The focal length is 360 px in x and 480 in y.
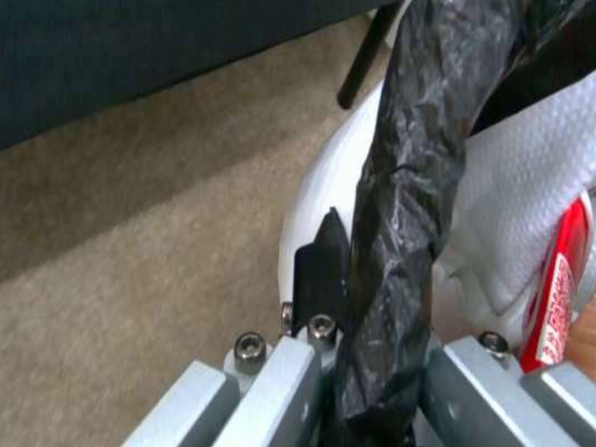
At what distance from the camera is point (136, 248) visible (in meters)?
0.409

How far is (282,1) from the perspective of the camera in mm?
260

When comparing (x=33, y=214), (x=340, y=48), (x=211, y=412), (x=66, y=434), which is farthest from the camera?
(x=340, y=48)

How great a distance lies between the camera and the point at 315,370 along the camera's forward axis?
0.286 ft

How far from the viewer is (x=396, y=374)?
2.91 inches

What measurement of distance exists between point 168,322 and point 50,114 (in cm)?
22.2

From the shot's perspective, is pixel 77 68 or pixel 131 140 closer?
pixel 77 68

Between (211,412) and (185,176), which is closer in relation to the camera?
(211,412)

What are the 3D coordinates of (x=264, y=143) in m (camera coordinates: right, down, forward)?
(-0.044, -0.081, 0.492)

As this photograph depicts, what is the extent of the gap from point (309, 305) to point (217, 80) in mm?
437

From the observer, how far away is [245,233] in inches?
17.74

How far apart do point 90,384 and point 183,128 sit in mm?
243

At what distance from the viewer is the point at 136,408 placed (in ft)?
1.204

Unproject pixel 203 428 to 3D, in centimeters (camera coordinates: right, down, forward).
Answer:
(-1.9, 3.2, 7.4)

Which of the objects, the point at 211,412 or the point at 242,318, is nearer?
the point at 211,412

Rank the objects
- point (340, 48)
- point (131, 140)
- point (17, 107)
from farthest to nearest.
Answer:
point (340, 48), point (131, 140), point (17, 107)

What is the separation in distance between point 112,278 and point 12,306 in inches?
3.52

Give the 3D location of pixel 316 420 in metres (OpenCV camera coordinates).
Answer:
(0.005, 0.037, 0.089)

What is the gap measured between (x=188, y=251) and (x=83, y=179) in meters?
0.130

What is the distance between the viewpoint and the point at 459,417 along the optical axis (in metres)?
0.079

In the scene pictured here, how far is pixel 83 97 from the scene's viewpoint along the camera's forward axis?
223mm

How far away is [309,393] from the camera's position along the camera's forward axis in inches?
3.30

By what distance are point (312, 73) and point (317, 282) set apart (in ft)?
1.548
